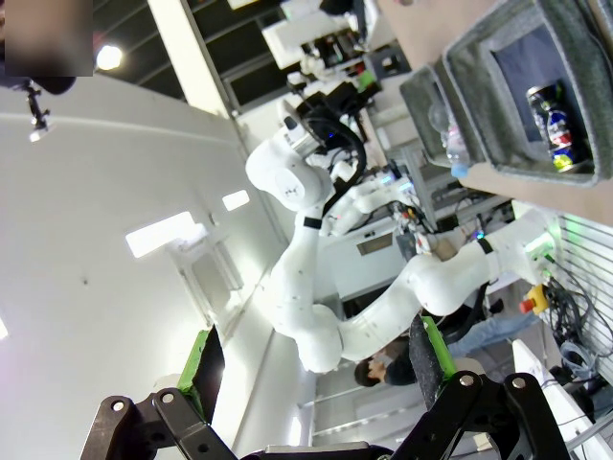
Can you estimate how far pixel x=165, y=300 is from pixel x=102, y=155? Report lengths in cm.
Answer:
126 cm
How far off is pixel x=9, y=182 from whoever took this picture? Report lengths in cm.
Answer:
143 cm
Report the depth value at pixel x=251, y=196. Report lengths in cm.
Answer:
561 cm
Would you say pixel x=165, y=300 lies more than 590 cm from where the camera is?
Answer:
No
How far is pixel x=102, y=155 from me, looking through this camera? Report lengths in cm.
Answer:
243 cm
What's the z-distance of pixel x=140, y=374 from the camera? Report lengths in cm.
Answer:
186 cm
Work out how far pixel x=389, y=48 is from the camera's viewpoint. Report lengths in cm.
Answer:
316 cm
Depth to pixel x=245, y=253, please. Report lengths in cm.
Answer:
437 cm
